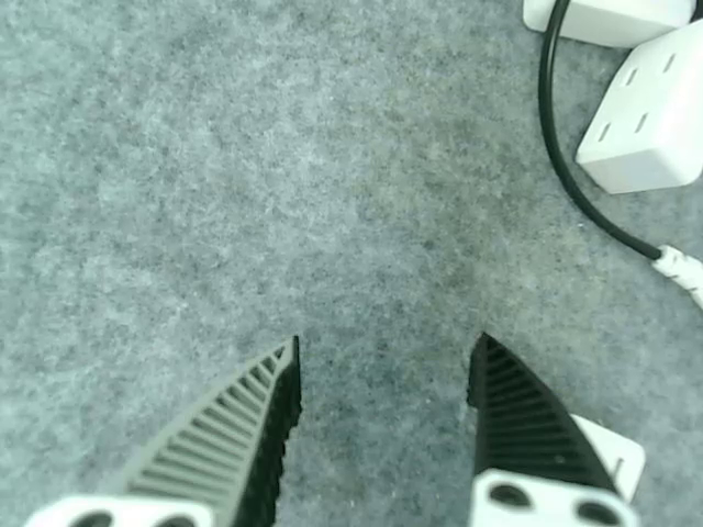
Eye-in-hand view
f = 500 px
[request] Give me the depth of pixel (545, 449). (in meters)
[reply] 0.082 m
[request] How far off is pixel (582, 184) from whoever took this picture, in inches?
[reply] 6.3 in
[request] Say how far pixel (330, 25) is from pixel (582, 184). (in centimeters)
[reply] 9.4 cm
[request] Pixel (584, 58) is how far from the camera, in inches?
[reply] 6.4 in
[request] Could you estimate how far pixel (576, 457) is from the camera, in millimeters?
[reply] 79 mm
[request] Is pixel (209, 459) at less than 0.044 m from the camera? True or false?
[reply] False
